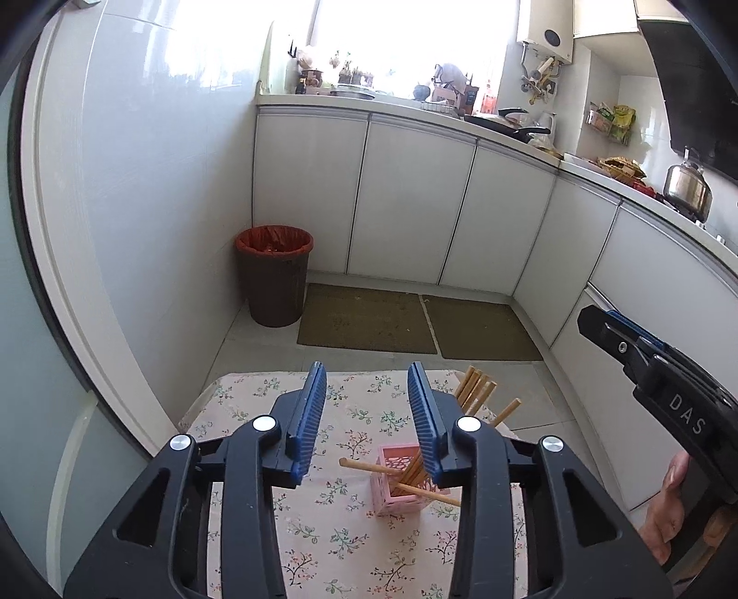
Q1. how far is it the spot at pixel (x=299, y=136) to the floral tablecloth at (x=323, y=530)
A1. Straight line: 106.9 cm.

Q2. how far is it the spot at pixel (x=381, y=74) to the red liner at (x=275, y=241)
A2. Straight line: 110.1 cm.

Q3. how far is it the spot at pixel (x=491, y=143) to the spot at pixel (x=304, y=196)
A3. Straight line: 73.7 cm.

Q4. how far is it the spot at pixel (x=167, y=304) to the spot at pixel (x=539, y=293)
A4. Straight line: 130.8 cm.

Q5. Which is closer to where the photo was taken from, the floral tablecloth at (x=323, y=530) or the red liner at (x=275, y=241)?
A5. The floral tablecloth is the nearer one.

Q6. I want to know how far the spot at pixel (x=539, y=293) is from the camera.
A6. I'd estimate 107.2 cm.

